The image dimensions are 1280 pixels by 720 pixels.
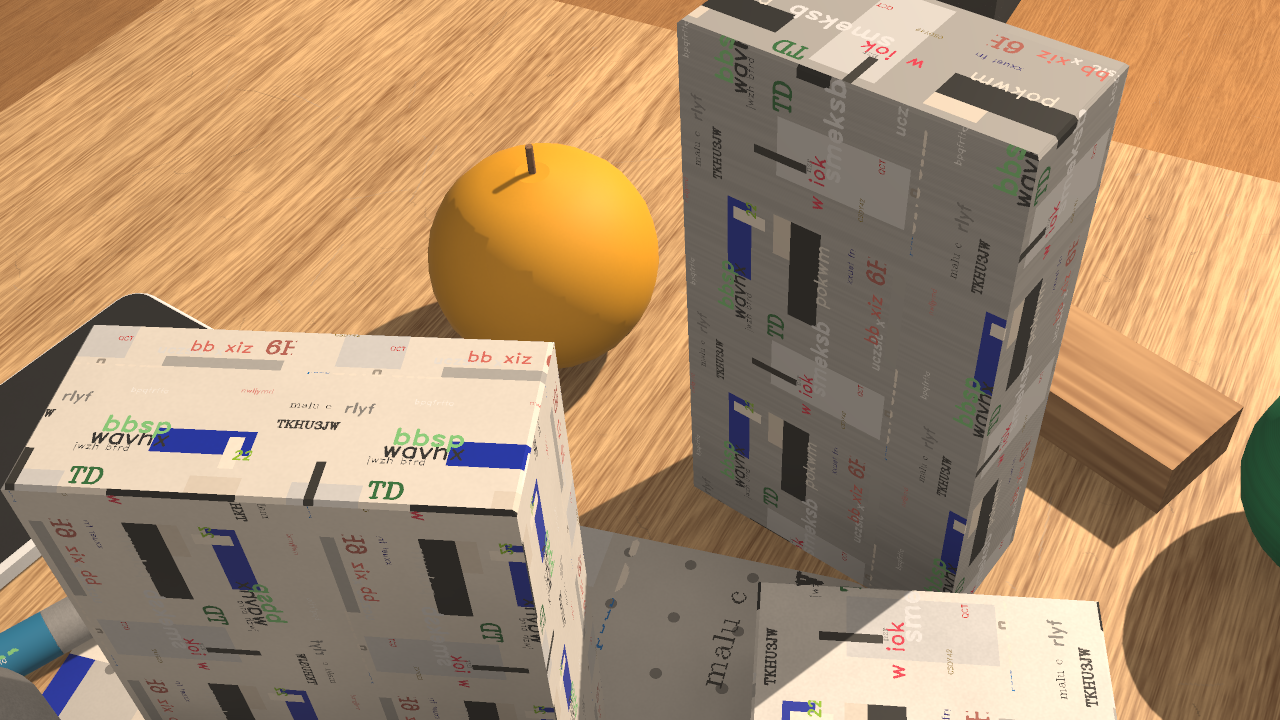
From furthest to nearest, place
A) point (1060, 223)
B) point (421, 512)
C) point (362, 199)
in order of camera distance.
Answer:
point (362, 199) > point (1060, 223) > point (421, 512)

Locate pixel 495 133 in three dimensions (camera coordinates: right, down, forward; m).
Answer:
(-0.061, -0.096, 0.561)

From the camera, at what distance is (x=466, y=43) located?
0.612 m

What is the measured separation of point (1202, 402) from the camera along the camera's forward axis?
407 mm

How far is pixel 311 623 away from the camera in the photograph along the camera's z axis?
0.243 m

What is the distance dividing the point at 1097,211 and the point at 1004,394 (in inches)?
8.59

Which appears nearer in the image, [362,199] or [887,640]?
[887,640]

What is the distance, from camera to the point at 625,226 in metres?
0.423

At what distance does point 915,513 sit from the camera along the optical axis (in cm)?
35.3

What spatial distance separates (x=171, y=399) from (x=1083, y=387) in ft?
0.936

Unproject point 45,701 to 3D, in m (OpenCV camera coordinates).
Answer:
(-0.131, 0.075, 0.291)

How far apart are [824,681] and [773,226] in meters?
0.113

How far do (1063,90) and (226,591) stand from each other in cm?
19.2

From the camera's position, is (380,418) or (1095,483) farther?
(1095,483)

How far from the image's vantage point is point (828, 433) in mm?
357

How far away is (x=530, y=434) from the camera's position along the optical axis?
0.736 ft

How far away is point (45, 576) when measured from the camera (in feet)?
1.344
